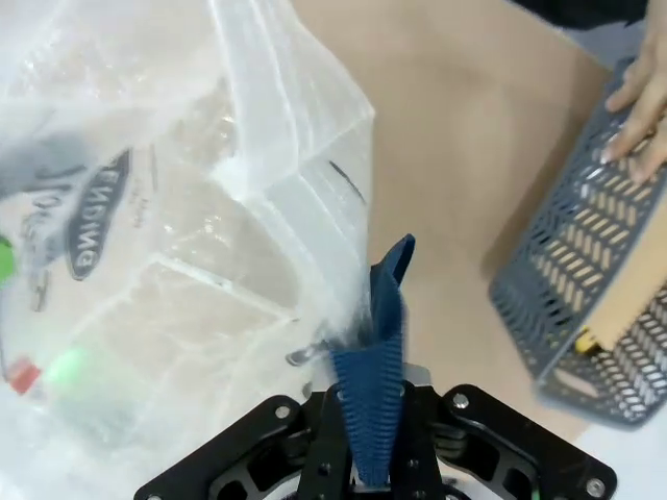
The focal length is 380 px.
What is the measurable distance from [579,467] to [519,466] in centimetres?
1.6

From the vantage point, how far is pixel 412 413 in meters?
0.09

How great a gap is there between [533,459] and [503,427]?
0.53 inches

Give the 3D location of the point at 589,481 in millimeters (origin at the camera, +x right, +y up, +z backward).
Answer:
(58, -49, -59)

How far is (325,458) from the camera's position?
8.1 cm

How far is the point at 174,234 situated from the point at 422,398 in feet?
0.55

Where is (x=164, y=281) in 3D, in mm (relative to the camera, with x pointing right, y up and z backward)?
(-97, -12, -212)

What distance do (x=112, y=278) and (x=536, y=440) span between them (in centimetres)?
22.9

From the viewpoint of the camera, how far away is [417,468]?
74 mm

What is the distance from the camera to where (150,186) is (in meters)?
0.20

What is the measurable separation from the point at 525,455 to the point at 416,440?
1.08 inches

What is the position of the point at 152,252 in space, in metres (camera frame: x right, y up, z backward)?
(-0.103, 0.005, -0.209)

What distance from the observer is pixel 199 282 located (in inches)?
8.37

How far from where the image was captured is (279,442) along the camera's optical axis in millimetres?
92

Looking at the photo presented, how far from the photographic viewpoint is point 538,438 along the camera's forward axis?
0.08m

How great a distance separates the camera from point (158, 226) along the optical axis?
0.21 meters

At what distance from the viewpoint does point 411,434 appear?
85 millimetres
